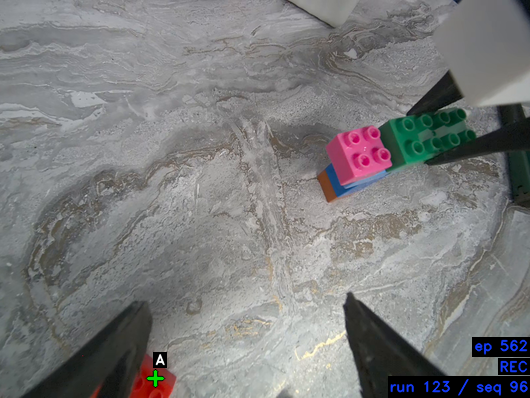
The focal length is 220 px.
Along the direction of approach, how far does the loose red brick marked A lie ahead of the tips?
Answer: 2.3 cm
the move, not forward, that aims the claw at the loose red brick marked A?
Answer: 6.7 cm left, 10.0 cm down
